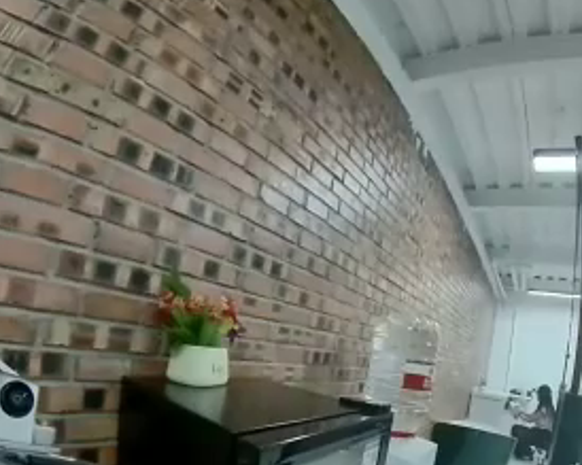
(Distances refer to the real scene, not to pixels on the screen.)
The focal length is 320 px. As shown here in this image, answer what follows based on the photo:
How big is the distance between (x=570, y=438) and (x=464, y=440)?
2.152m

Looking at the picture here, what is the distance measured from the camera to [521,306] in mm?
3726

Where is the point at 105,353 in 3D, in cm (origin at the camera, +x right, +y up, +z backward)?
(-36.6, -21.3, -54.6)

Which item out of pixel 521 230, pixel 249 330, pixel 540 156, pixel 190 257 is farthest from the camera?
pixel 521 230

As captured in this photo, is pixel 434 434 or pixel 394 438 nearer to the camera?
pixel 394 438

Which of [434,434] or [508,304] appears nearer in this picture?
[434,434]

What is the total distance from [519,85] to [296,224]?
195.8 cm

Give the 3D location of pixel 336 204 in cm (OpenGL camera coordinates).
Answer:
(16.6, 10.4, -120.0)

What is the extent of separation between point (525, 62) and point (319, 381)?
193.2 centimetres

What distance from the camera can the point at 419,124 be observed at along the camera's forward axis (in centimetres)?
194.9

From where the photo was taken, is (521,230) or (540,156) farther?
(521,230)

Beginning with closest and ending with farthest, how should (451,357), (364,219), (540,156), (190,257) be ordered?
(190,257) → (364,219) → (540,156) → (451,357)

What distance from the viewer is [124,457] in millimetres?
480

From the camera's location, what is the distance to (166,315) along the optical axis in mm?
624

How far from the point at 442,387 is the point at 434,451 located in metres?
1.773

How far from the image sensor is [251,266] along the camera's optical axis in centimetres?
85.9

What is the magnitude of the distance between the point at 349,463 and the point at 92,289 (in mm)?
559

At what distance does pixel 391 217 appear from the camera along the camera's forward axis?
159.5 cm

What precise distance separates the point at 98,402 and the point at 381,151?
1475mm

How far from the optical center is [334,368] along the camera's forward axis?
1.132 meters

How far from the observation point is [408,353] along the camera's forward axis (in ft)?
3.292

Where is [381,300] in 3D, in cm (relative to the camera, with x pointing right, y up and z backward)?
(42.9, -31.1, -145.6)

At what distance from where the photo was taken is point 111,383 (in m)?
0.542
